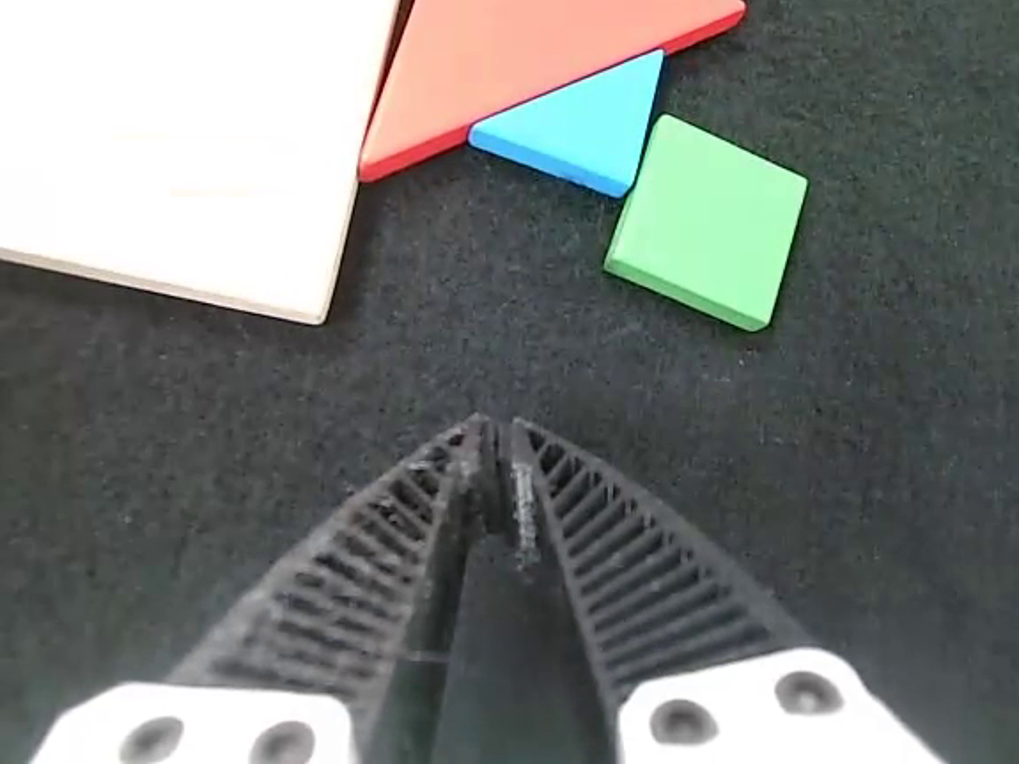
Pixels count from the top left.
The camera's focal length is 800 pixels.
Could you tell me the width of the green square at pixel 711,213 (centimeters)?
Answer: 3.6 cm
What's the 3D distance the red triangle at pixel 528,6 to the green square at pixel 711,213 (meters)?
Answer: 0.059 m
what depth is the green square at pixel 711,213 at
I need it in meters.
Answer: 0.168 m
